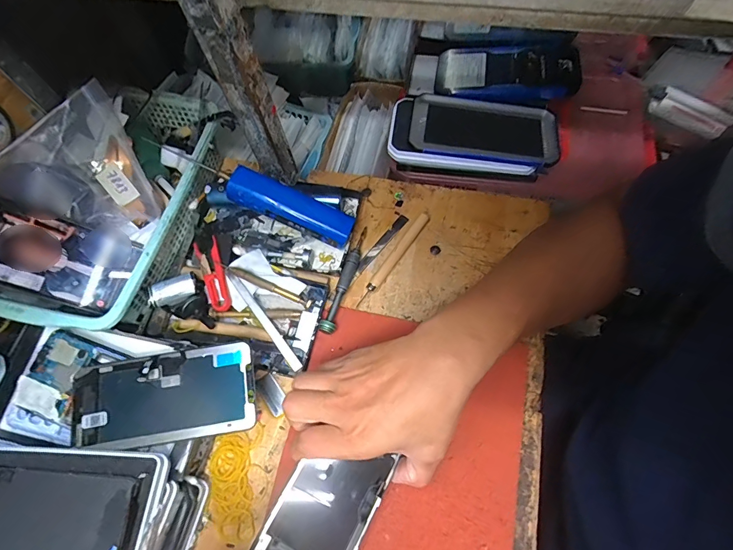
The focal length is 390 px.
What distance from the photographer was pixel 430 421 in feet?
0.902

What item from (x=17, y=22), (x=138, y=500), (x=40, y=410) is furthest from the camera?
(x=17, y=22)

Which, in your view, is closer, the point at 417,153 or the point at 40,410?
the point at 40,410

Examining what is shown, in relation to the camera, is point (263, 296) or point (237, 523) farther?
point (263, 296)

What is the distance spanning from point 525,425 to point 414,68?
482mm

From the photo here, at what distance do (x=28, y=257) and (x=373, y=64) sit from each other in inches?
21.79

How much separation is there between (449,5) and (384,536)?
40.8 cm

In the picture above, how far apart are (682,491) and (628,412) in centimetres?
6.2

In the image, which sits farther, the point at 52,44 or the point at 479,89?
the point at 52,44

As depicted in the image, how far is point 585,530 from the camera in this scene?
1.159 feet

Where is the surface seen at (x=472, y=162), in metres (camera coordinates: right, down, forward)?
(0.123, -0.131, 0.448)

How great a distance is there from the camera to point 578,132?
49.9cm

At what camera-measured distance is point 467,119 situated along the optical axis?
1.604 ft

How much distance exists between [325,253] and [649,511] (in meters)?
0.360

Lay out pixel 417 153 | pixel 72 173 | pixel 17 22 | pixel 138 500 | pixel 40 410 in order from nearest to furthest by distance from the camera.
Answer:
1. pixel 138 500
2. pixel 40 410
3. pixel 72 173
4. pixel 417 153
5. pixel 17 22

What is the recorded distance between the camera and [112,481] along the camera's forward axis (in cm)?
29.7

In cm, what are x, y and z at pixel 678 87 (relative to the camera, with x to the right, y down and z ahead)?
(38.2, -23.0, 47.2)

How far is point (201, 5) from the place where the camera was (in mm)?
272

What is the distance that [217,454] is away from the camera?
35.6cm

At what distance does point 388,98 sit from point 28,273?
525 mm

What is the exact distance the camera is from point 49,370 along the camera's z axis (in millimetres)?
336

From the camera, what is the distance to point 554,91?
45.0cm

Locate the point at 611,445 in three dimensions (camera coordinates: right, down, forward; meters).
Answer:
(0.217, 0.151, 0.341)
